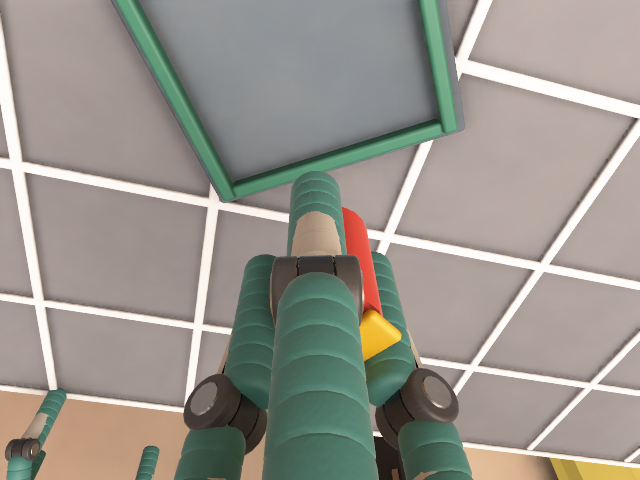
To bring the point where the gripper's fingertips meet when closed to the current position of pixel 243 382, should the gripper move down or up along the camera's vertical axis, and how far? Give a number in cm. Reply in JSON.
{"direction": "down", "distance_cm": 2.5}

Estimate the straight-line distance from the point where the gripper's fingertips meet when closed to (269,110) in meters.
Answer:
0.109

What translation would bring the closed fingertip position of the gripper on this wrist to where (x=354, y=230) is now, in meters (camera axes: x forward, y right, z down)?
(-0.005, 0.010, -0.011)

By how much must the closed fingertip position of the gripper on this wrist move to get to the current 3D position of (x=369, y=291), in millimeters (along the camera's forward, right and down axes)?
(-23, 12, 4)

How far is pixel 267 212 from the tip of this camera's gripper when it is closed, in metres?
0.127

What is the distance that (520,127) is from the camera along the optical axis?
0.230 meters

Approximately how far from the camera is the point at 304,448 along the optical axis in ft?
0.167

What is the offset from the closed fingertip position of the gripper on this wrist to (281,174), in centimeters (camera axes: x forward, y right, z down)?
(9.4, -1.8, -4.1)

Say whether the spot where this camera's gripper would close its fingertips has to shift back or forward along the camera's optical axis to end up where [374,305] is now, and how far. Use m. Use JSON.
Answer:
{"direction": "back", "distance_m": 0.026}

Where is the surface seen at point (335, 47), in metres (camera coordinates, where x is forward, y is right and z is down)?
(0.198, 0.007, -0.083)

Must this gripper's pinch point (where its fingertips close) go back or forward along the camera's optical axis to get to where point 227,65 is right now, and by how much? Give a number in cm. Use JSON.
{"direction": "forward", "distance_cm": 7.0}

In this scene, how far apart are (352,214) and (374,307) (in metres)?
0.036

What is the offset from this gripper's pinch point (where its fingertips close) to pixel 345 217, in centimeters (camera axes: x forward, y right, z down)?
(-0.2, 0.8, -1.5)

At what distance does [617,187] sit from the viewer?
0.252 meters

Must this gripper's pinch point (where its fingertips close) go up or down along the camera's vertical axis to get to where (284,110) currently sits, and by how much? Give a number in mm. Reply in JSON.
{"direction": "up", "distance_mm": 69}

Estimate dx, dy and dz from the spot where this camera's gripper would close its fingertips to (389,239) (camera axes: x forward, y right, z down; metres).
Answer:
(0.134, 0.041, -0.009)

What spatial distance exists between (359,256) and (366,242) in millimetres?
11

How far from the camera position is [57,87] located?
8.45 inches

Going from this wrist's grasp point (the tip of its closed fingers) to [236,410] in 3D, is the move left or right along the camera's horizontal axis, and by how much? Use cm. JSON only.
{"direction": "left", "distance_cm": 1.8}
